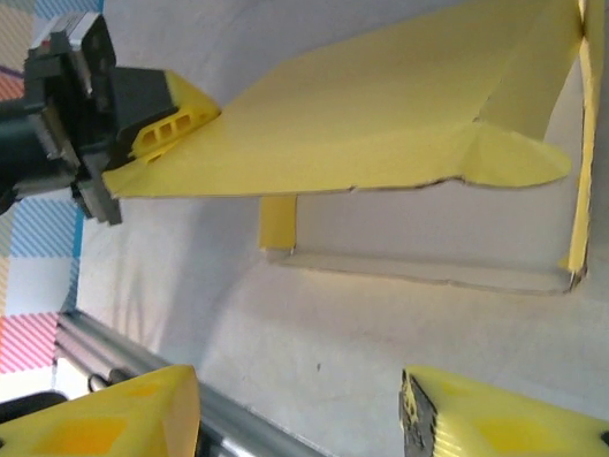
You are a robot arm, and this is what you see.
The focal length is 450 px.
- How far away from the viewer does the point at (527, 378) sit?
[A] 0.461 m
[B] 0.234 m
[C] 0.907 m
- [B]
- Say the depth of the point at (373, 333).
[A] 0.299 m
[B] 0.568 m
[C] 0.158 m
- [A]
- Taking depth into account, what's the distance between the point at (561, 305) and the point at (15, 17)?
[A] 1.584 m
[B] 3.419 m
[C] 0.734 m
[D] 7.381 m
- [C]
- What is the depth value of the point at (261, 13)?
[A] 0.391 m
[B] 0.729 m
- [A]
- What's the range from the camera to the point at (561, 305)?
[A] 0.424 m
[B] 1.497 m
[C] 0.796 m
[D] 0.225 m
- [D]
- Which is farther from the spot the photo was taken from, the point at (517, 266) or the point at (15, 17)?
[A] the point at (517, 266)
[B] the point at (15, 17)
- [B]
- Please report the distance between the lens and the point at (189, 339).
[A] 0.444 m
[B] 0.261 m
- [A]
